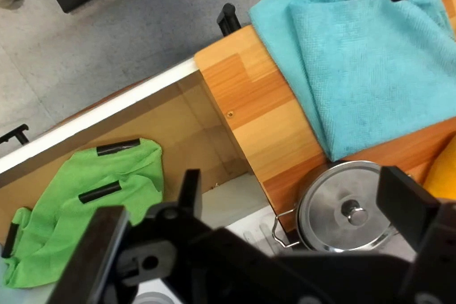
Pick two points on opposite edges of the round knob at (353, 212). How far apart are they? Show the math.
True span ≈ 2.9 cm
Opposite edges: (344, 202), (363, 223)
Span in the image = sqrt((363 - 344)^2 + (223 - 202)^2) = 28 px
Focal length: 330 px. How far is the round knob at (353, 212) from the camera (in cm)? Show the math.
Depth = focal length * true span / span in the image = 330 * 2.9 / 28 = 34.2 cm
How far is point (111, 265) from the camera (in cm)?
8.8
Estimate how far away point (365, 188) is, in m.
0.314
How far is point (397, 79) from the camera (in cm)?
28.0
